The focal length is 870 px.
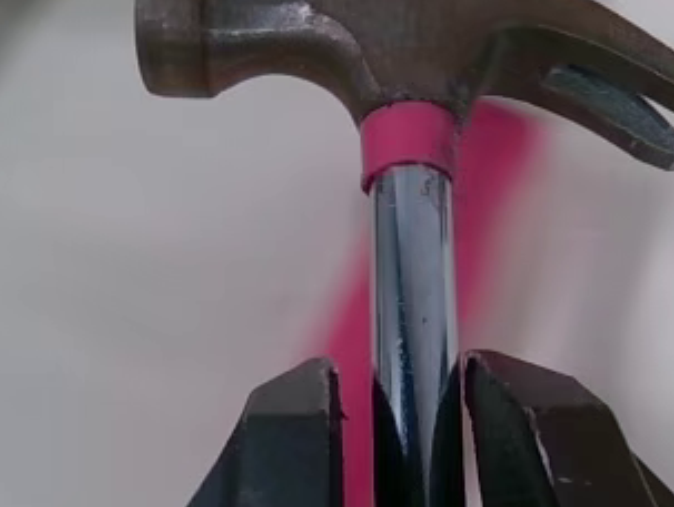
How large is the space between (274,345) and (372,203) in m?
0.044

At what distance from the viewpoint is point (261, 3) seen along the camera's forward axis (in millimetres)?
113

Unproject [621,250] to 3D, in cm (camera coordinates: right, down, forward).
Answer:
(4.7, 0.0, 14.3)

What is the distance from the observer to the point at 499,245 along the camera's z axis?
0.145 m

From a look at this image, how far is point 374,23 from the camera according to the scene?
11.1cm

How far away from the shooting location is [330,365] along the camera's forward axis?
0.303 feet

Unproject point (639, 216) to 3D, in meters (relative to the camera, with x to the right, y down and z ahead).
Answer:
(0.050, -0.006, 0.146)

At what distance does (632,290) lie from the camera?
14.1 centimetres

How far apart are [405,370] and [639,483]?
31mm

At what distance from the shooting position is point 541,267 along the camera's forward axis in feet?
0.469

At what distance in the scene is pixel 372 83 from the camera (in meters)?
0.109

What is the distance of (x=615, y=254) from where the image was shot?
0.469 feet

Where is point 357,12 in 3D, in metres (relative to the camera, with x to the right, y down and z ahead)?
(0.002, -0.030, 0.112)

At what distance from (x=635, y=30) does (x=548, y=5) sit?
0.013 meters

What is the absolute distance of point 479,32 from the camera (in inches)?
4.38
